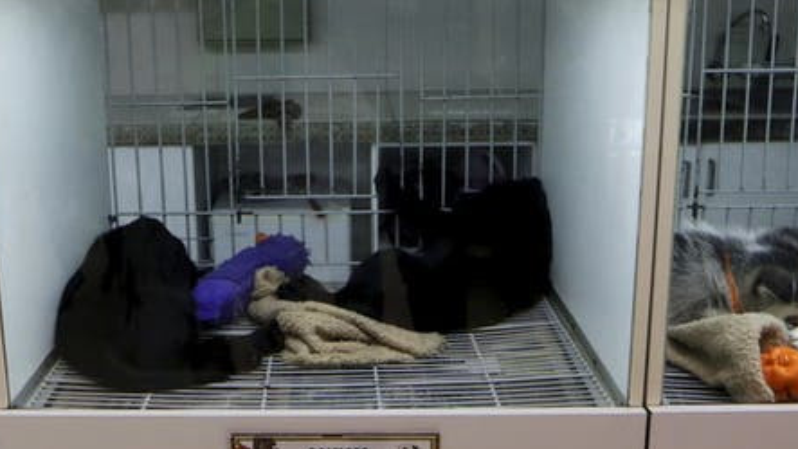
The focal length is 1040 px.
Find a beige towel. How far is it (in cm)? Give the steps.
Pixel: (334, 330)
Edges: (251, 305), (427, 357)
Size in pixels = √((427 − 251)² + (357 − 305)²) = 184 px
Real size ≈ 25.8 cm
Distance from the camera = focal length × real size / size in pixels = 1040 × 25.8 / 184 = 145.8 cm
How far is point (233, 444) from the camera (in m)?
1.25
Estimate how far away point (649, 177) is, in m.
1.21
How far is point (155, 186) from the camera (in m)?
1.67
